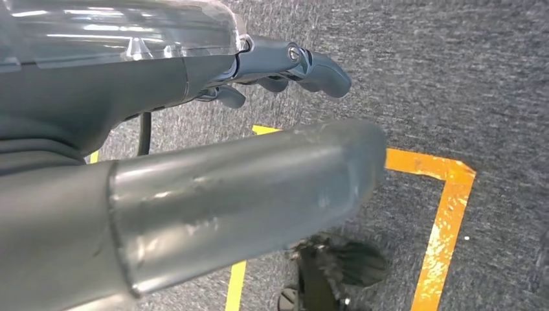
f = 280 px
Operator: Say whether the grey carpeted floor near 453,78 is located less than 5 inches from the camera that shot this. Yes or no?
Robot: no
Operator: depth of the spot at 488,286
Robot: 11.3 inches
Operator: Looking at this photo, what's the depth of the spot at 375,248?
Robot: 13.0 inches
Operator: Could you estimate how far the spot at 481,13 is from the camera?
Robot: 11.0 inches
